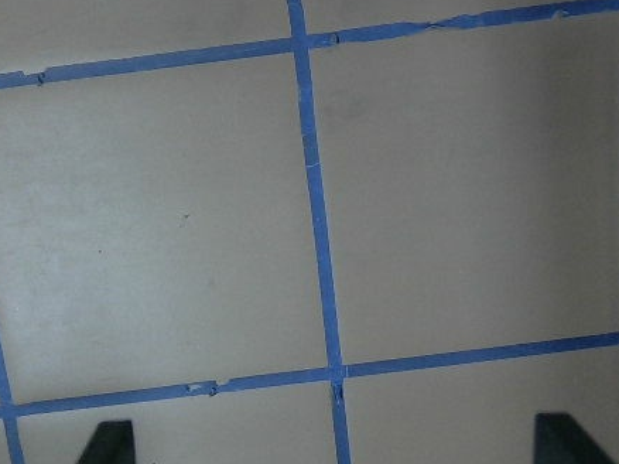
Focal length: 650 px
Taking depth into account, the surface at (x=44, y=405) and the surface at (x=23, y=283) are 95 mm apart.
By my estimate, the surface at (x=178, y=201) is 461 mm from the camera.
The surface at (x=259, y=453) and the surface at (x=355, y=412) sit about 79 mm from each other.
The distance of the surface at (x=178, y=201) from the surface at (x=434, y=413) is about 248 mm.
